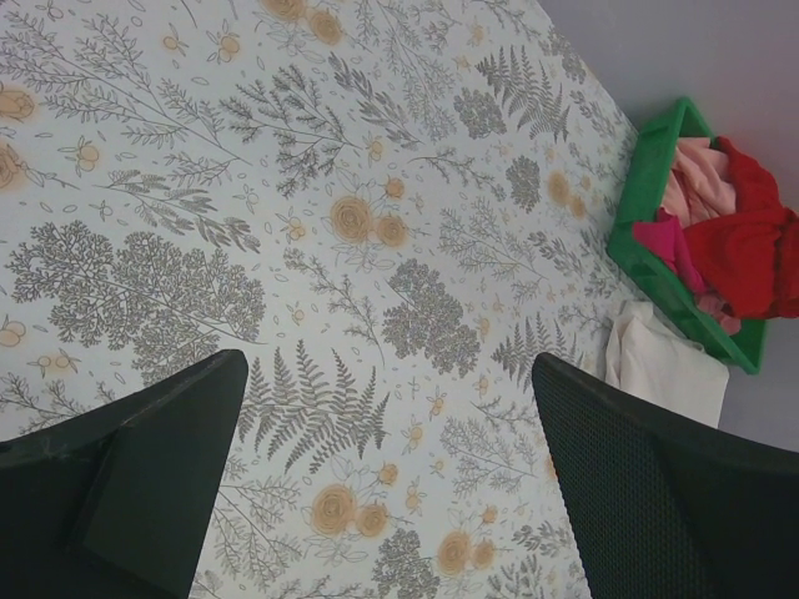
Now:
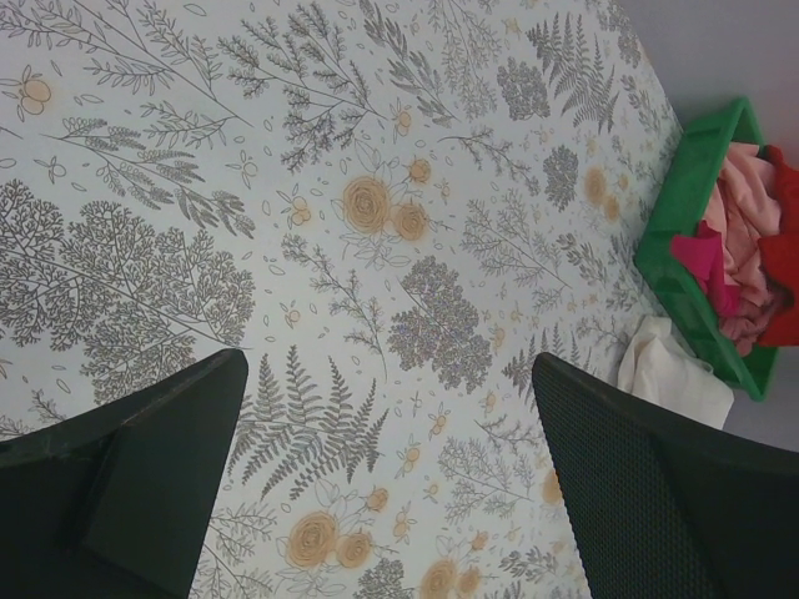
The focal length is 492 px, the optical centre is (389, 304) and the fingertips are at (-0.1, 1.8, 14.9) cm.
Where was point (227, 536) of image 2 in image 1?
[259, 505]
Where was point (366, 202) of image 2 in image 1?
[351, 217]
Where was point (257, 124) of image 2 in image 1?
[255, 162]
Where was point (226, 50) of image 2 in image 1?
[226, 108]
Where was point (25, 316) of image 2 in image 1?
[88, 323]
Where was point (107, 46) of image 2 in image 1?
[137, 116]
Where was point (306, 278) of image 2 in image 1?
[306, 283]
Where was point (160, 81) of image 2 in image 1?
[177, 137]
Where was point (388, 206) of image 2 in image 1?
[370, 219]
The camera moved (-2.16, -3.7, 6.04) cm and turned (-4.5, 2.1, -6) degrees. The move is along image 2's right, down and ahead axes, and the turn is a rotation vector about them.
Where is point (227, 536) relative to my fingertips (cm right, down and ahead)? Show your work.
In image 1: (259, 505)
Lens distortion: small
Without the rotation = (259, 505) rotated by (4.5, -2.1, 6) degrees = (225, 448)
Parallax in y = 448 - 536 = -88 px
Pixels from centre = 448 - 304 = 144 px
Depth = (focal length * move down - pixels from centre * move ahead) / parallax = (492 * (-3.7) - 144 * 6.04) / (-88) = (-1820.4 - 869.76) / (-88) = -2690.16 / (-88) = 30.6 cm
Right of the camera ≈ -10.2 cm
Down from the camera ≈ 14.7 cm
From the fingertips = (right, down, depth) - fingertips = (-10.2, 14.7, 30.6) - (-0.1, 1.8, 14.9) = (-10.1, 12.9, 15.7) cm
Between the fingers? no
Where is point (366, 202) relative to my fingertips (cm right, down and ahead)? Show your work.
In image 1: (351, 217)
Lens distortion: small
Without the rotation = (351, 217) rotated by (4.5, -2.1, 6) degrees = (344, 172)
Parallax in y = 172 - 202 = -30 px
Pixels from centre = 172 - 304 = -132 px
Depth = (focal length * move down - pixels from centre * move ahead) / parallax = (492 * (-3.7) - (-132) * 6.04) / (-30) = (-1820.4 - (-797.28)) / (-30) = -1023.12 / (-30) = 34.1 cm
Right of the camera = (x - centre x) * depth / focal length = (366 - 389) * 34.1 / 492 = -1.6 cm
Down from the camera = (y - centre y) * depth / focal length = (202 - 304) * 34.1 / 492 = -7.1 cm
From the fingertips = (right, down, depth) - fingertips = (-1.6, -7.1, 34.1) - (-0.1, 1.8, 14.9) = (-1.5, -8.9, 19.2) cm
Between the fingers? no
